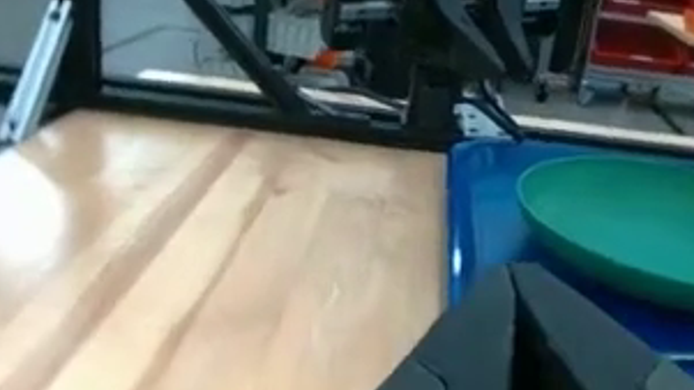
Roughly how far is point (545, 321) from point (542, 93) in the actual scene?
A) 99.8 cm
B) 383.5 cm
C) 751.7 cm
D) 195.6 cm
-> B
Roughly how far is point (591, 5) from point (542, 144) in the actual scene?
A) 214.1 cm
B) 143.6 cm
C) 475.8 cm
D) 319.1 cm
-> D
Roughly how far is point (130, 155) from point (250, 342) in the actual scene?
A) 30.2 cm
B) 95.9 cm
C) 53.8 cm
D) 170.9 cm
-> A
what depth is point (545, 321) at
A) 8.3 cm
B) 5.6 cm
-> A
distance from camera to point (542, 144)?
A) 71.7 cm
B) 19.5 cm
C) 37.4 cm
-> A
